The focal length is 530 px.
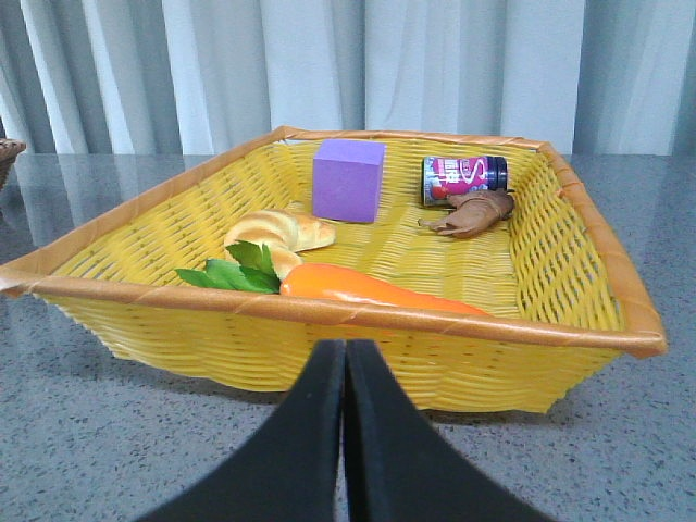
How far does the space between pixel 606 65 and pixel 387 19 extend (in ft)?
0.934

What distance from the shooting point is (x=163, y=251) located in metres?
0.348

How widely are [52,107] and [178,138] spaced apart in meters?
0.176

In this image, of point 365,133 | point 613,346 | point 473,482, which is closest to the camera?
point 473,482

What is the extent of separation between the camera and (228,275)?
32.9 cm

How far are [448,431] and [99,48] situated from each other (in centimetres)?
69.2

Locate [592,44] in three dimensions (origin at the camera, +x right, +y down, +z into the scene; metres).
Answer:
(0.310, -0.256, 0.676)

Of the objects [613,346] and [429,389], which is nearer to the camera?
[613,346]

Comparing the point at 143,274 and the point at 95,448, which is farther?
the point at 143,274

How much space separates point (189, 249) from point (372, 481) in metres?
0.332

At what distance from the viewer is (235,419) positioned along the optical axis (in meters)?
0.273

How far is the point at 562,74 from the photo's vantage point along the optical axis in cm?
67.5

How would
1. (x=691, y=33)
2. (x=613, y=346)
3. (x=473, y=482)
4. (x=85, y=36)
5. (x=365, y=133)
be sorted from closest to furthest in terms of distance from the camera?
(x=473, y=482), (x=613, y=346), (x=365, y=133), (x=691, y=33), (x=85, y=36)

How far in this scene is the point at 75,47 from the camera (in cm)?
74.7

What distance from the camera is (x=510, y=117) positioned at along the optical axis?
2.331ft

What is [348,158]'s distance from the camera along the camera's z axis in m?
0.472

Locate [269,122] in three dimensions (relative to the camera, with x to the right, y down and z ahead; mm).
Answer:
(-108, -181, 770)

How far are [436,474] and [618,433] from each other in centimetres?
23.6

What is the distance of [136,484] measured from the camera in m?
0.237

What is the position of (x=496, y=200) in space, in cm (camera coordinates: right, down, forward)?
(12.9, -4.1, 45.5)

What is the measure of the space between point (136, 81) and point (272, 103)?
19.8 centimetres

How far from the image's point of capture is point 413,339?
0.718 feet

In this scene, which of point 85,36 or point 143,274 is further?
point 85,36
